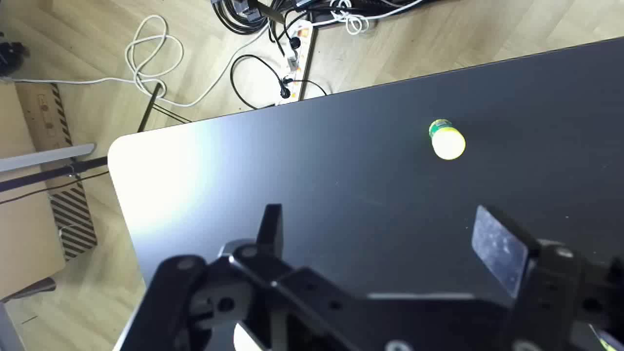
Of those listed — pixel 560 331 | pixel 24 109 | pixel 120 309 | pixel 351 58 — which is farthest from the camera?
pixel 120 309

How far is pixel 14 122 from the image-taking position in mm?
1461

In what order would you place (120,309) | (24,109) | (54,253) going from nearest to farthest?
(24,109)
(54,253)
(120,309)

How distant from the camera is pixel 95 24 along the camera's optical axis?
142.1 centimetres

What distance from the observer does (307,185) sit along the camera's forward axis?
21.54 inches

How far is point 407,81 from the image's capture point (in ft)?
1.556

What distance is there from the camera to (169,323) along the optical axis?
3.32 inches

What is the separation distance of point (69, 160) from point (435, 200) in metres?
1.632

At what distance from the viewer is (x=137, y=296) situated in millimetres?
1775

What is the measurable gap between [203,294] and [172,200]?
1.831 feet

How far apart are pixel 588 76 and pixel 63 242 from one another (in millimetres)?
1964

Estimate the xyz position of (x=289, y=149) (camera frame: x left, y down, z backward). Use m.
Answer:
(0.036, -0.041, -0.541)

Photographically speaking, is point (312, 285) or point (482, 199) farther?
point (482, 199)

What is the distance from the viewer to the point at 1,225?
1413 millimetres

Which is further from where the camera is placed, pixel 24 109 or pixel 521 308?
pixel 24 109

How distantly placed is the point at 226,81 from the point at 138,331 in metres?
1.348

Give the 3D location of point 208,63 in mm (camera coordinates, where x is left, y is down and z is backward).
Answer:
(395, -426, -1340)

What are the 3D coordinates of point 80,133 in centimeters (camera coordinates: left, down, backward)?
(102.9, -19.4, -157.7)

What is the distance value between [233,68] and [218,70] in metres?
0.062

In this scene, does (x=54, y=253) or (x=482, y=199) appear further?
(x=54, y=253)

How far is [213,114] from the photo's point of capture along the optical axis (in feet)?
4.548

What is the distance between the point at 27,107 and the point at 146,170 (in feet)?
4.258

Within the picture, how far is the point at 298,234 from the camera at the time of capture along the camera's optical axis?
0.573 m
